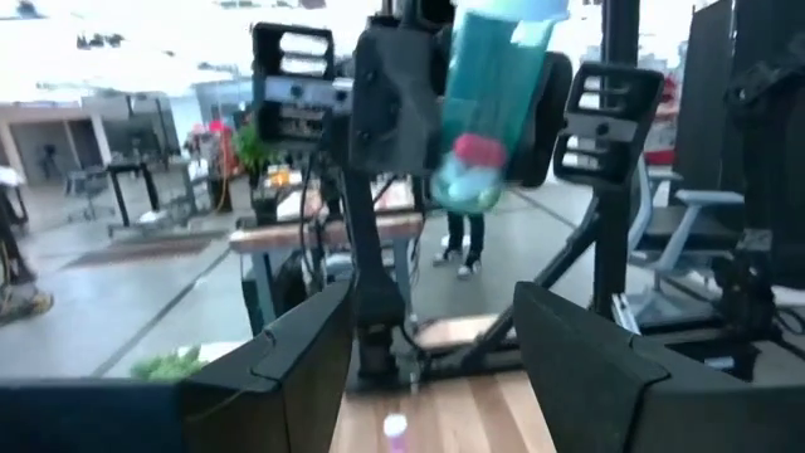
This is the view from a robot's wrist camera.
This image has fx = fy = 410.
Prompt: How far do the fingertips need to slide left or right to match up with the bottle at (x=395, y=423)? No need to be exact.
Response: Left: 2 cm

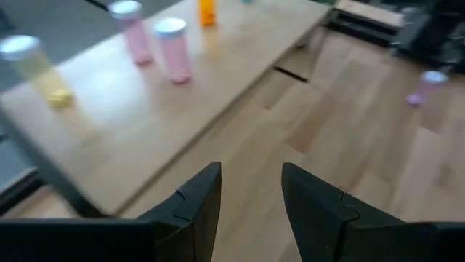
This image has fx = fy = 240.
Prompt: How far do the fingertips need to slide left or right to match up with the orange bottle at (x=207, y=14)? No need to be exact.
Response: Left: 5 cm

